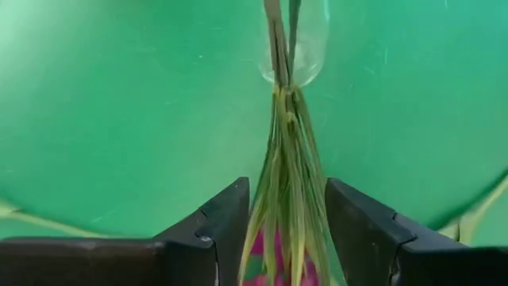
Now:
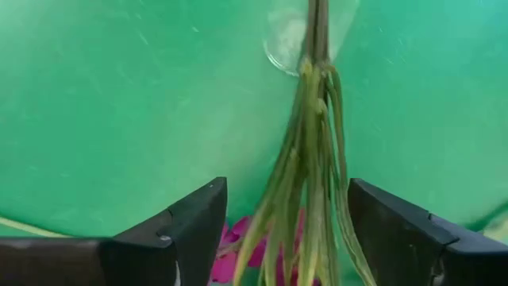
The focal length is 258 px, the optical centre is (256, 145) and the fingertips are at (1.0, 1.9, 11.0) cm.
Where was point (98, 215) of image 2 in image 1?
[131, 216]
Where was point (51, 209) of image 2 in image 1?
[91, 213]
